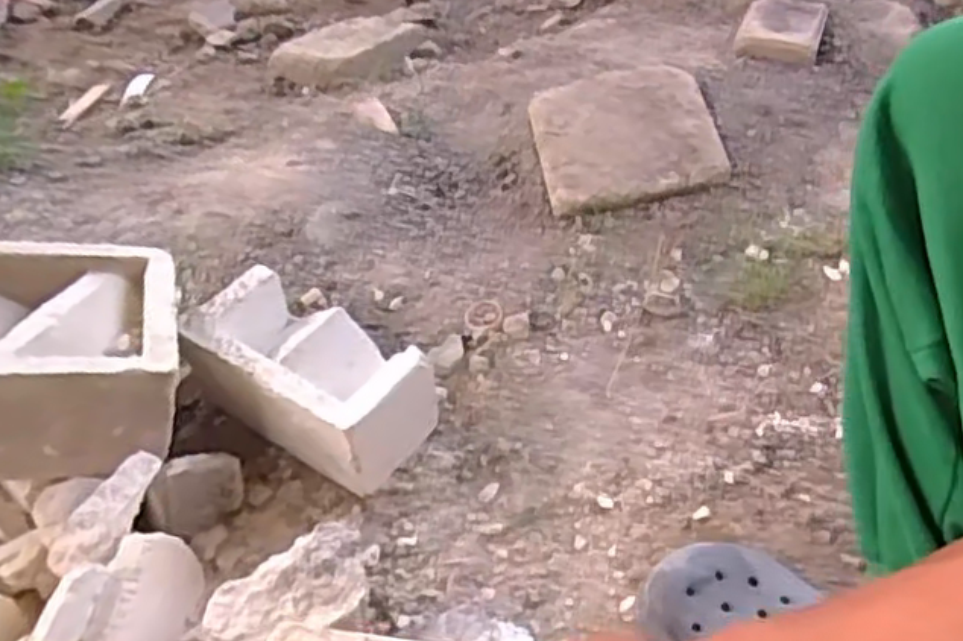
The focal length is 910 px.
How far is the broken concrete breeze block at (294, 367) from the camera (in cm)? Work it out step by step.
Edges: (191, 310), (415, 453)
Real size ≈ 23.5 cm
Size in pixels = √((415 - 191)² + (453 - 310)²) = 266 px
Depth = focal length · real size / size in pixels = 910 · 23.5 / 266 = 80.4 cm
